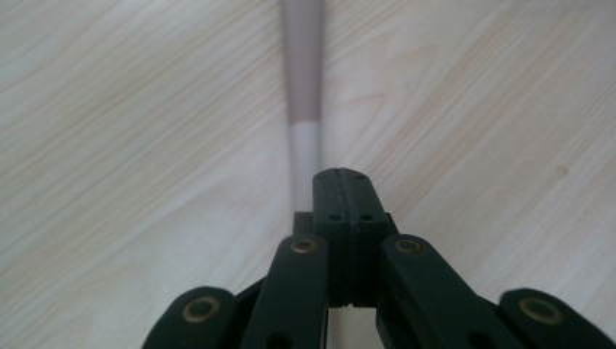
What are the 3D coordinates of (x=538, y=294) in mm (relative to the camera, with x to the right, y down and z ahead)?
(43, 22, 58)

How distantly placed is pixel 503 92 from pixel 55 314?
0.231 m

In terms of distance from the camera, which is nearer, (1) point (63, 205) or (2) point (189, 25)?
(1) point (63, 205)

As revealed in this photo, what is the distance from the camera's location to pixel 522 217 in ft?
0.483

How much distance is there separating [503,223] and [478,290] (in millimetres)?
33

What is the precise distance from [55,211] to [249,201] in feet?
0.282

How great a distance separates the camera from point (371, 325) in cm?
13.5

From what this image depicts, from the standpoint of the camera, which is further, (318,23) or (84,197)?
(318,23)

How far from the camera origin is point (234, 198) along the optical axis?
14.4 cm

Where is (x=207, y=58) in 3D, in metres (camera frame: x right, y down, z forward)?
(-0.051, -0.059, 0.159)

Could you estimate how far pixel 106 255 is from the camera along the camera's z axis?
0.448ft

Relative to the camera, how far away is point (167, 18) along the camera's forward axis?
0.535ft

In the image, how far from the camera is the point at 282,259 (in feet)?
0.226

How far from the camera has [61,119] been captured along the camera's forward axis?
0.149 m

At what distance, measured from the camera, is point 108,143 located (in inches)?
5.80

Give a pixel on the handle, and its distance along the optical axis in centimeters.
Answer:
(302, 87), 15.3 centimeters

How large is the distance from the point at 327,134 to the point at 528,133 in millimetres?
101
